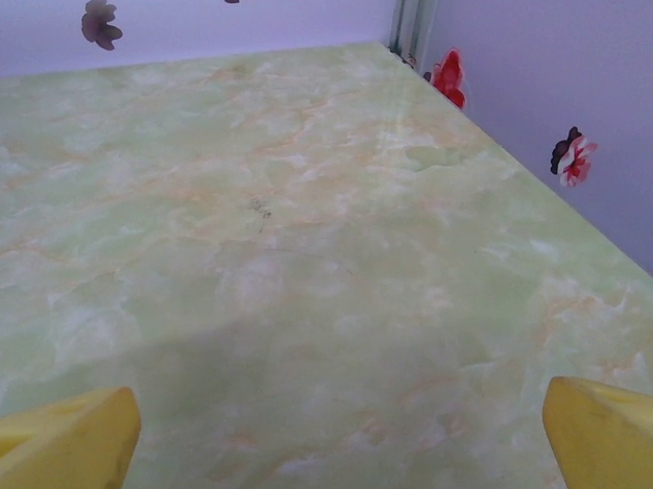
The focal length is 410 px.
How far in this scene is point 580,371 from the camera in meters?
0.174

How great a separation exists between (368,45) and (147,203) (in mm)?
301

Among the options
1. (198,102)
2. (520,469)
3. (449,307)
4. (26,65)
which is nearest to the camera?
(520,469)

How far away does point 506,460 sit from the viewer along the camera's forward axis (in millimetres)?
148

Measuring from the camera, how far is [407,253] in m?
0.218

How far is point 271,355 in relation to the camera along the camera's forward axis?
0.569 feet

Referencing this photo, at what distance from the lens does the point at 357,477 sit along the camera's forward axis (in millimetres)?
142

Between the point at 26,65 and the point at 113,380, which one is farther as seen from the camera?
the point at 26,65

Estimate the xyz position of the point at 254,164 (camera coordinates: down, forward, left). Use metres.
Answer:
(-0.053, 0.267, 0.047)

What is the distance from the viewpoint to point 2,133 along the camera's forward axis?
0.278 m

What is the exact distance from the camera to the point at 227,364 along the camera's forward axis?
169 mm

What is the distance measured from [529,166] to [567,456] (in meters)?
0.329

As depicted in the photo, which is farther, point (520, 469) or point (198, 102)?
point (198, 102)

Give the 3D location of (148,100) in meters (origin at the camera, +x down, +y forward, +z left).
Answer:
(-0.113, 0.318, 0.139)

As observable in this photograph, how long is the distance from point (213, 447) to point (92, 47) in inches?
15.18

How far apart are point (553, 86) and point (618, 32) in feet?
0.189

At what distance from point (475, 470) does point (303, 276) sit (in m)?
0.110

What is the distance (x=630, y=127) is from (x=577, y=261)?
0.419 feet

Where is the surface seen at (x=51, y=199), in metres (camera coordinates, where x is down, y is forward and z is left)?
(-0.026, 0.234, 0.158)

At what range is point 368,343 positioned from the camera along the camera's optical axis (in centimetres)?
17.9

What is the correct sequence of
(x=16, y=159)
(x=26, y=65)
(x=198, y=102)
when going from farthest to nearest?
1. (x=26, y=65)
2. (x=198, y=102)
3. (x=16, y=159)

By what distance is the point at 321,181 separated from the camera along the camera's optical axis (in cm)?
25.7

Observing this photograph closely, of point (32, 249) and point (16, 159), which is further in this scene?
point (16, 159)
